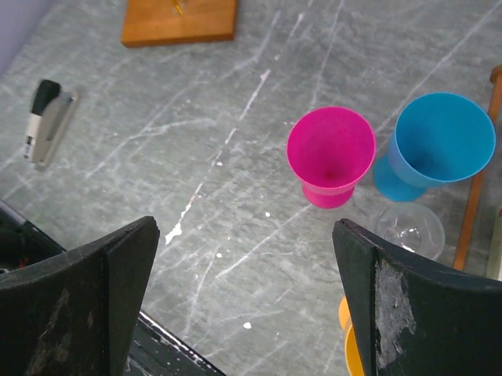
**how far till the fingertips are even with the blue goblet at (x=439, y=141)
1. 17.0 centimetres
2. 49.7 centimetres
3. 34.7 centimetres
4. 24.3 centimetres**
1

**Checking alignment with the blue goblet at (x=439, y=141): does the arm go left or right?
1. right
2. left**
1

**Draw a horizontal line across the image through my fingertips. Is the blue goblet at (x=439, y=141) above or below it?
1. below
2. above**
2

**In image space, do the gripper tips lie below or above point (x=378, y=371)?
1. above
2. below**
1

